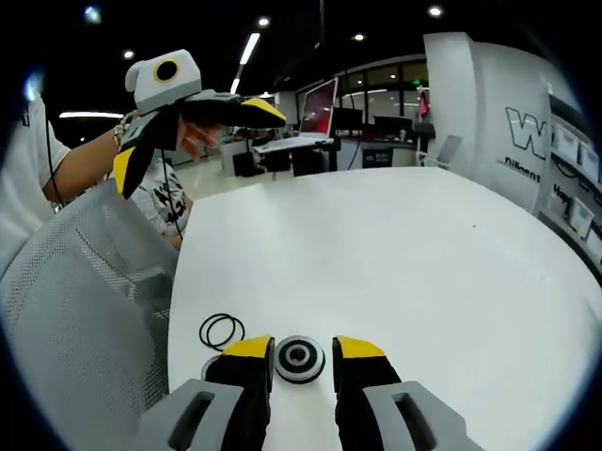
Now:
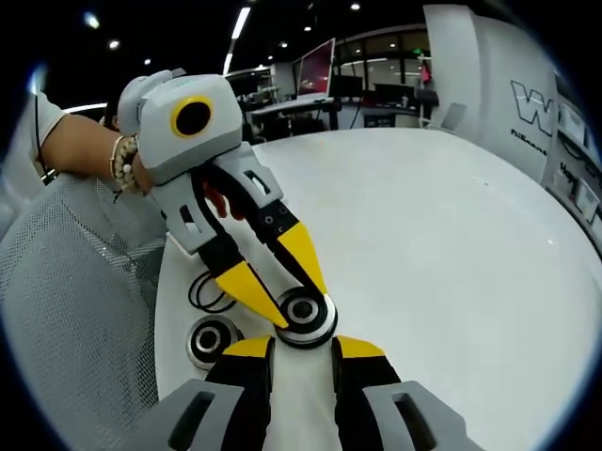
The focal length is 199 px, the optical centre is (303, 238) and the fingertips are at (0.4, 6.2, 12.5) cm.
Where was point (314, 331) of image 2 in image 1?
[307, 371]
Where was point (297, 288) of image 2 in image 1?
[293, 338]
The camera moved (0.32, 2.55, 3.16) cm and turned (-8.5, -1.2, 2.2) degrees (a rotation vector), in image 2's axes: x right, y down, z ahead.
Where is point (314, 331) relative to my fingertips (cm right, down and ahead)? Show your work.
Same point in image 1: (307, 371)
Lens distortion: too large to triangulate
Depth ≈ 11.0 cm
Right of the camera ≈ 0.7 cm
Down from the camera ≈ 5.6 cm
From the fingertips = (right, down, depth) - fingertips = (0.7, 5.6, 11.0) - (0.4, 6.2, 12.5) = (0.3, -0.6, -1.5) cm
Would the fingertips close on that exact spot? yes
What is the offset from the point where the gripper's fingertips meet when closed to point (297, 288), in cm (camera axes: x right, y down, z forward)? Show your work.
Same point in image 1: (293, 338)
Lens distortion: too large to triangulate
Depth ≈ 13.4 cm
Right of the camera = (x - centre x) × depth / focal length = (297 - 303) × 13.4 / 199 = -0.4 cm
Down from the camera = (y - centre y) × depth / focal length = (288 - 238) × 13.4 / 199 = 3.4 cm
From the fingertips = (right, down, depth) - fingertips = (-0.4, 3.4, 13.4) - (0.4, 6.2, 12.5) = (-0.8, -2.8, 0.9) cm
Would the fingertips close on that exact spot? no
